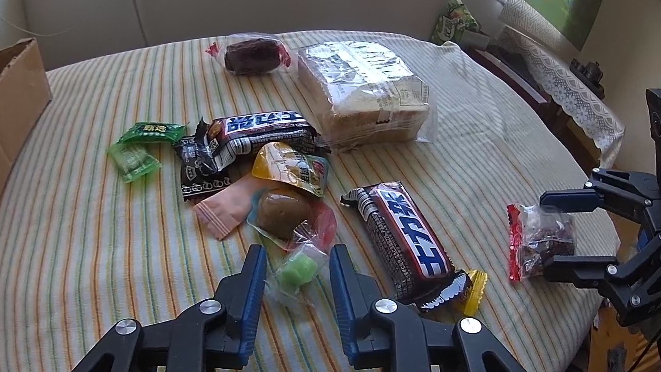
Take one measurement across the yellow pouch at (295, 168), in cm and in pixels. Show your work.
Real size ≈ 3.9 cm
Edges: (256, 156), (325, 178)
Apparent size = √((325 − 256)² + (178 − 156)²) = 72 px
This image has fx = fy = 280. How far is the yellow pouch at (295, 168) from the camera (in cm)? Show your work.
Depth = focal length × real size / apparent size = 280 × 3.9 / 72 = 15.2 cm
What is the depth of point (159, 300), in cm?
10.4
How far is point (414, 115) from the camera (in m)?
0.18
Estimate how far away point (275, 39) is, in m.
0.22
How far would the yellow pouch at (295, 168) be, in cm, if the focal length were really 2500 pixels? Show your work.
Depth = focal length × real size / apparent size = 2500 × 3.9 / 72 = 135.4 cm
